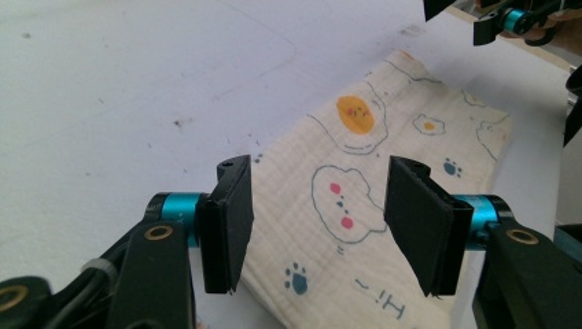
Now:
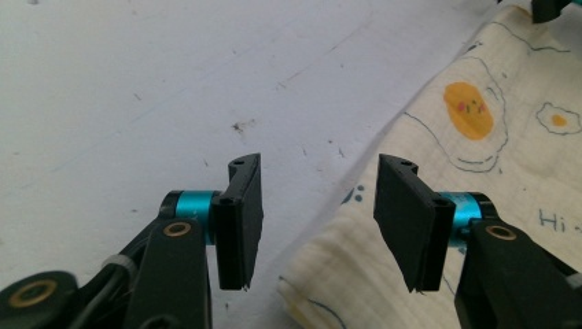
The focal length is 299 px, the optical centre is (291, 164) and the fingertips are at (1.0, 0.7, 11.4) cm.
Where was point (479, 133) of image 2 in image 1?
[363, 130]
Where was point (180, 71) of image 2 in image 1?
[137, 86]
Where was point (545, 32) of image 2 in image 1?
[423, 68]
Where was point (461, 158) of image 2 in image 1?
[347, 145]
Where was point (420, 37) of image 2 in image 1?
[331, 70]
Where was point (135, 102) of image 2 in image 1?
[98, 104]
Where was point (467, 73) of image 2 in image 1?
[356, 90]
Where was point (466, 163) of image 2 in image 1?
[350, 148]
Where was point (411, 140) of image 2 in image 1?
[304, 129]
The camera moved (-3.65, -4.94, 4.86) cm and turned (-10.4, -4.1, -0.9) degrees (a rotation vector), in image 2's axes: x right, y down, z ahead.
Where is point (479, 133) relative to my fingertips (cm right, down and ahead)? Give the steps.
Same point in image 1: (363, 130)
Lens distortion: small
With the camera's turn undone = (363, 130) rotated by (10.4, 4.1, 0.9) degrees = (390, 73)
Parallax in x = 390 - 479 = -89 px
Pixels from centre = 390 - 291 = 99 px
Depth = (focal length × move right - pixels from centre × move ahead) / parallax = (299 × (-3.65) - 99 × 4.86) / (-89) = (-1091.35 - 481.14) / (-89) = -1572.49 / (-89) = 17.7 cm
Right of the camera = (x - centre x) × depth / focal length = (479 - 291) × 17.7 / 299 = 11.1 cm
Down from the camera = (y - centre y) × depth / focal length = (133 - 164) × 17.7 / 299 = -1.8 cm
From the fingertips = (right, down, depth) - fingertips = (11.1, -1.8, 17.7) - (1.0, 0.7, 11.4) = (10.1, -2.5, 6.3) cm
Between the fingers? no
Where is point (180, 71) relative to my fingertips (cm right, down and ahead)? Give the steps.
Same point in image 1: (137, 86)
Lens distortion: small
With the camera's turn undone = (137, 86) rotated by (10.4, 4.1, 0.9) degrees = (156, 26)
Parallax in y = 26 - 71 = -45 px
Pixels from centre = 26 - 164 = -138 px
Depth = (focal length × move down - pixels from centre × move ahead) / parallax = (299 × (-4.94) - (-138) × 4.86) / (-45) = (-1477.06 - (-670.68)) / (-45) = -806.38 / (-45) = 17.9 cm
Right of the camera = (x - centre x) × depth / focal length = (180 - 291) × 17.9 / 299 = -6.6 cm
Down from the camera = (y - centre y) × depth / focal length = (71 - 164) × 17.9 / 299 = -5.6 cm
From the fingertips = (right, down, depth) - fingertips = (-6.6, -5.6, 17.9) - (1.0, 0.7, 11.4) = (-7.6, -6.3, 6.5) cm
Between the fingers? no
